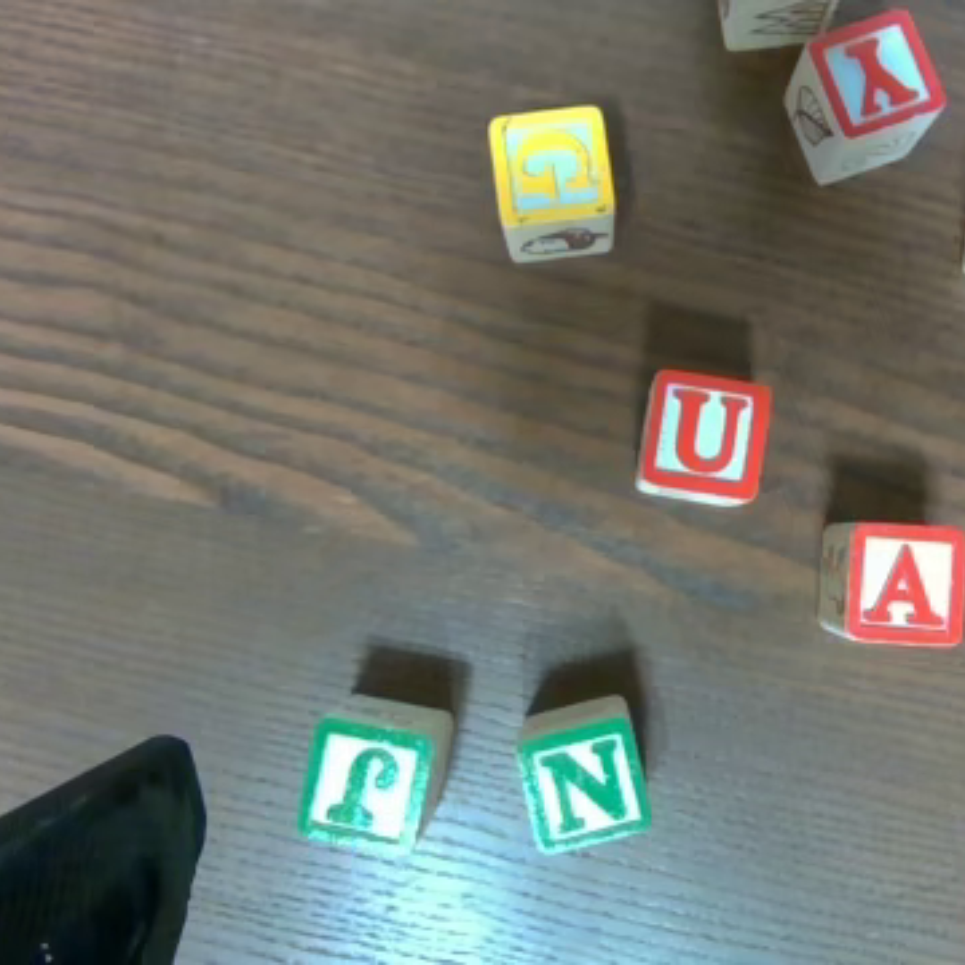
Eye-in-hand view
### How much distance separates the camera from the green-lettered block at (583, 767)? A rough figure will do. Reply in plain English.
Close to 216 mm.

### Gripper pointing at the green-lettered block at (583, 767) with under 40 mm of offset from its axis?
Nope

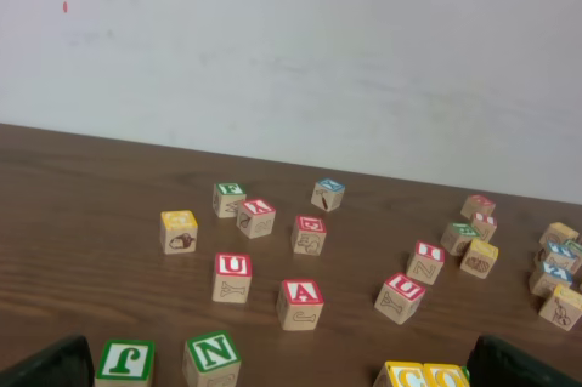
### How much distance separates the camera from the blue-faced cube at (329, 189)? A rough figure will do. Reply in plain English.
Close to 506 mm.

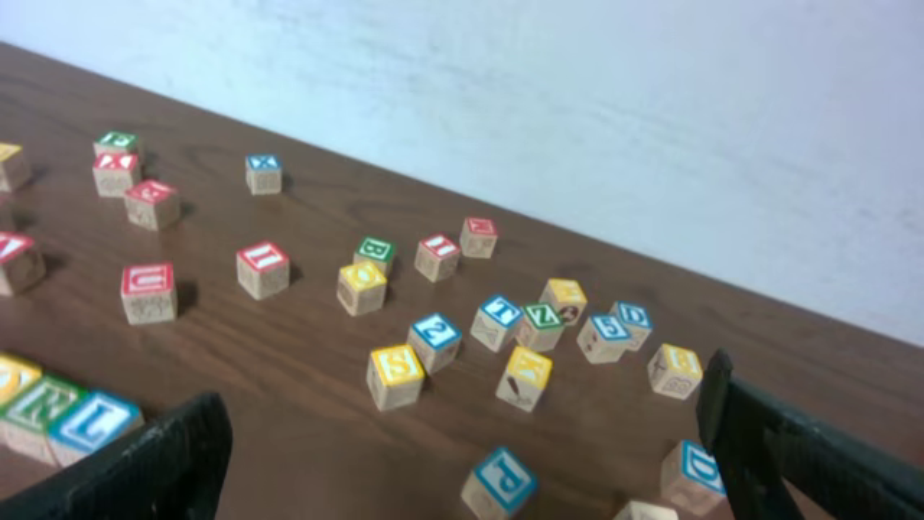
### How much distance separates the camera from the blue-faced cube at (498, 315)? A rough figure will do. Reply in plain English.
Close to 389 mm.

